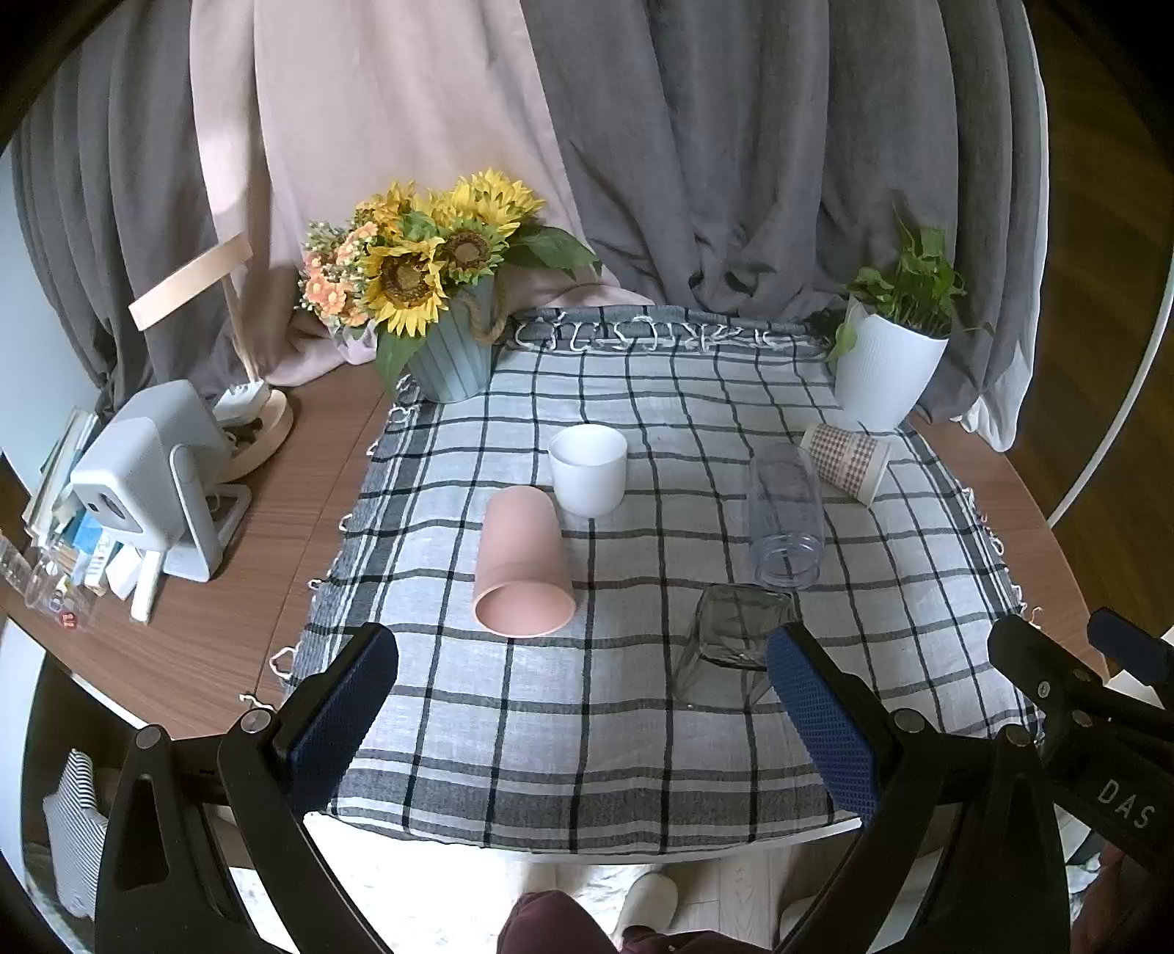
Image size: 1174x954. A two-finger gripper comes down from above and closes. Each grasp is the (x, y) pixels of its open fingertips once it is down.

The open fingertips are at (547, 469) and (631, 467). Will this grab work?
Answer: Yes

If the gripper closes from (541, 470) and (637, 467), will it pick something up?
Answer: Yes

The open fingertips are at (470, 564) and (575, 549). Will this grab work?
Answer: Yes

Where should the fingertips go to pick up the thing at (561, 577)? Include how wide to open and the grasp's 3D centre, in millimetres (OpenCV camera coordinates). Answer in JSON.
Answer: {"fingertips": [[468, 560], [577, 546]], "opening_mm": 87, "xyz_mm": [-47, 44, 351]}

